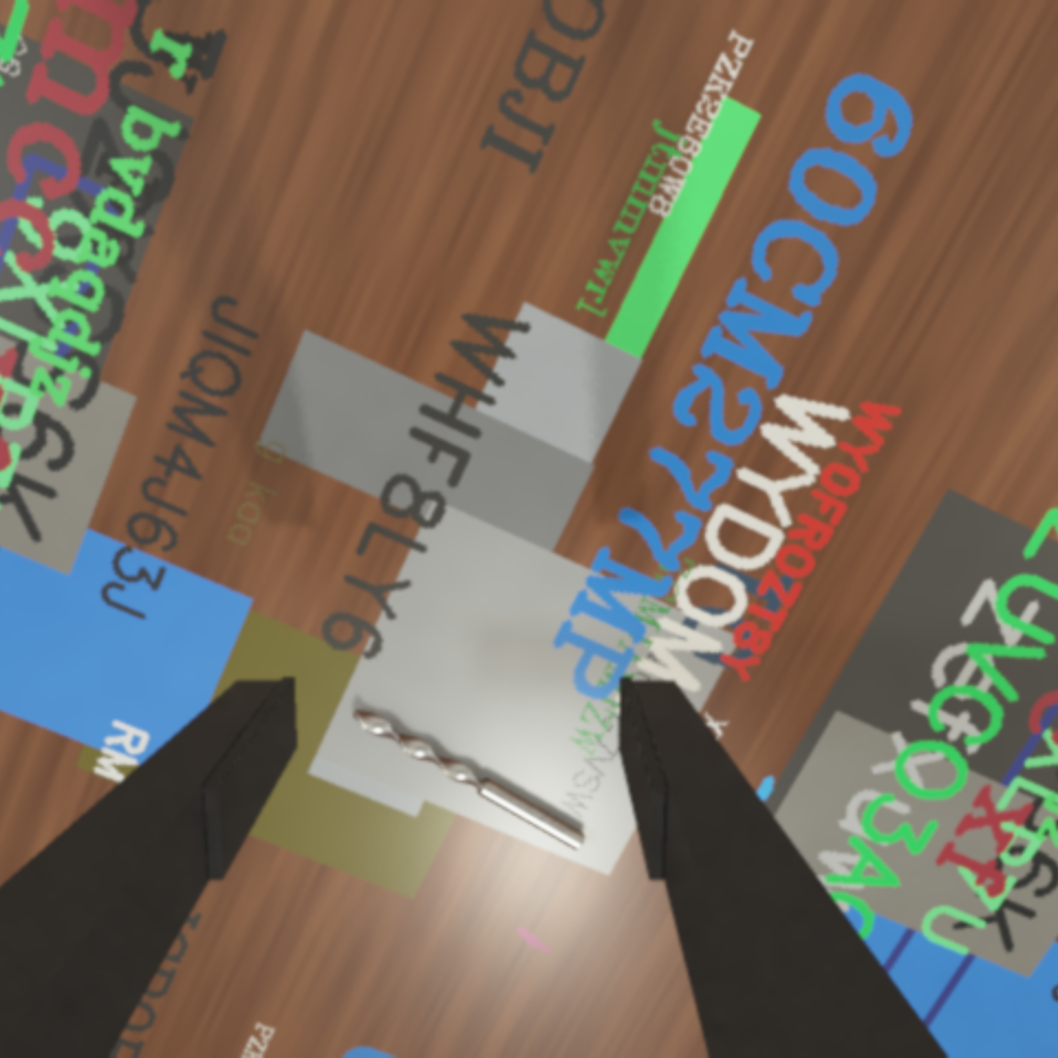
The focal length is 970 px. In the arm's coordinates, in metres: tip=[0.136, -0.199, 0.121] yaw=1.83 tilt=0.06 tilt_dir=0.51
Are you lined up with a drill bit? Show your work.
Drill bit: pixel (468, 776)
Spot straight below the gripper: (467, 630)
Error right in the image ~ 0.000 m
Error up in the image ~ -0.030 m
Image right, in the arm's axes = (cos(yaw), sin(yaw)) = (cos(1.83), sin(1.83)) = (-0.256, 0.967)
Image up, in the arm's axes = (-sin(yaw), cos(yaw)) = (-0.967, -0.256)
Move = error right * image right + error up * image up = 0.000 * (-0.256, 0.967) + (-0.030) * (-0.967, -0.256) = (0.029, 0.008) m
New position = tip + move = (0.136, -0.199) + (0.029, 0.008) = (0.165, -0.191) m
Length of the move = sqrt(0.029**2 + 0.008**2) = 0.030 m
Lined up (within 0.02 m)? 0.030 >= 0.02, so no
